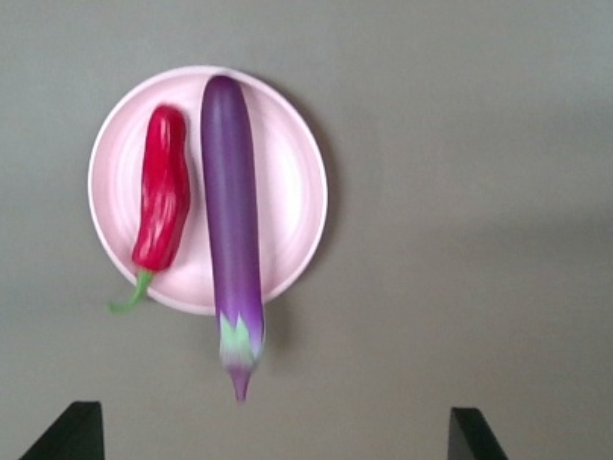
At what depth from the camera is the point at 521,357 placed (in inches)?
19.15

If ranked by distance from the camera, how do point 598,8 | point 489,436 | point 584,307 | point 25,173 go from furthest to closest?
point 25,173 → point 584,307 → point 598,8 → point 489,436

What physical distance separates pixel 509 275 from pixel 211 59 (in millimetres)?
297

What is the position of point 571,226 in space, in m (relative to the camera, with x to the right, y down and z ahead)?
(0.209, -0.002, 0.460)

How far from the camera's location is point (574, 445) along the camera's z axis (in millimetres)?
495

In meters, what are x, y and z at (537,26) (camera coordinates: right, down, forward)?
(0.173, -0.152, 0.433)

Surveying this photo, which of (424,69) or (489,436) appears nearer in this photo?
(489,436)

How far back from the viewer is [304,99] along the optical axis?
469 millimetres

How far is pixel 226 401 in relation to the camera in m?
0.532

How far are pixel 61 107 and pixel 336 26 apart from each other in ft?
0.792

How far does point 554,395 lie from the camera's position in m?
0.489

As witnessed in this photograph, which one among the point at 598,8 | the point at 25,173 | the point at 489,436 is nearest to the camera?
the point at 489,436

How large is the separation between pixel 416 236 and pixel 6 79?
37.0 cm

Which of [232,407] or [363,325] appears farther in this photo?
[232,407]

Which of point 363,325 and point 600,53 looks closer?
point 600,53

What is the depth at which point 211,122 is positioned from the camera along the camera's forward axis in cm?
43.3

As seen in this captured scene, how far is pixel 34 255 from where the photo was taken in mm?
529

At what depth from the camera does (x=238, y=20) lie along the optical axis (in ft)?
1.520

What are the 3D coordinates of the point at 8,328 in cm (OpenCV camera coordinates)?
(-27.6, 9.1, 54.8)

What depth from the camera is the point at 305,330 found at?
508 millimetres

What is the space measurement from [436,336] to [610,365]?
0.469 feet

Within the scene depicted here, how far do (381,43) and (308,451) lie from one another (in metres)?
0.357

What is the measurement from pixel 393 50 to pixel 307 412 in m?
0.315
